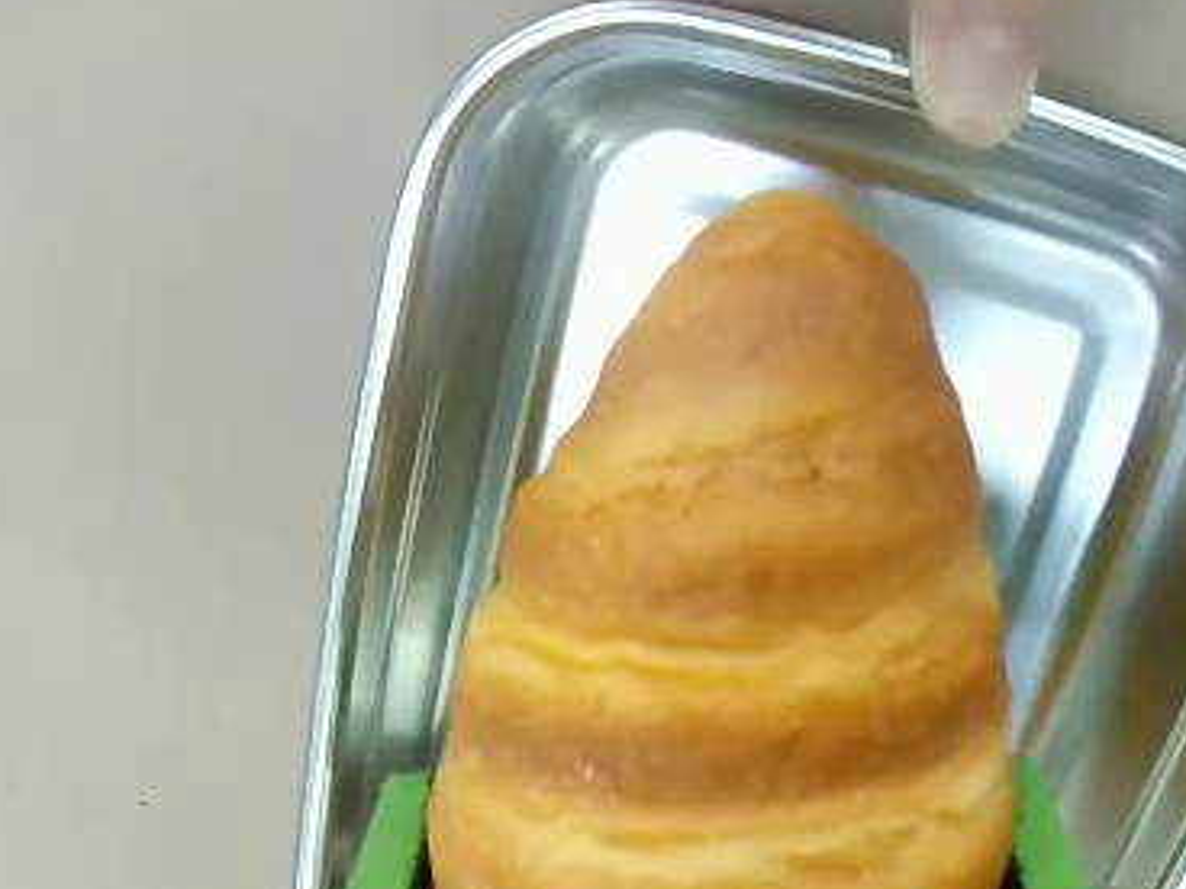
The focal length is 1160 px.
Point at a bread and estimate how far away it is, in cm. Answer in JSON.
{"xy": [726, 803], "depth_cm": 10.3}
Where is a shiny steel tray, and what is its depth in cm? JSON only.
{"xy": [1155, 330], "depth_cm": 17.7}
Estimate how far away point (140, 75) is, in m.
0.186
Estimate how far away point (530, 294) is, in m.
0.184
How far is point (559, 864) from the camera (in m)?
0.105
